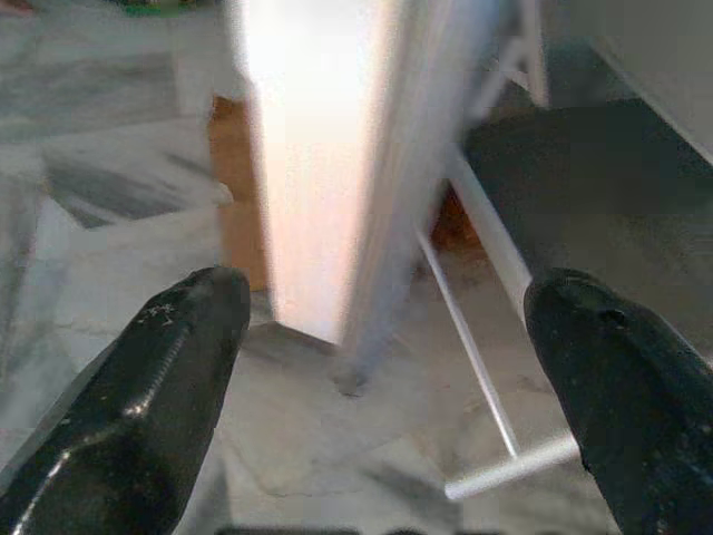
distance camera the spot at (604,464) around 2.8 in
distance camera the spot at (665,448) around 2.4 in
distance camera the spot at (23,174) around 38.7 in
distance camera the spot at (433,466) around 28.3 in
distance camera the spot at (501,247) around 19.5 in
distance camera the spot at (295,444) around 28.4 in
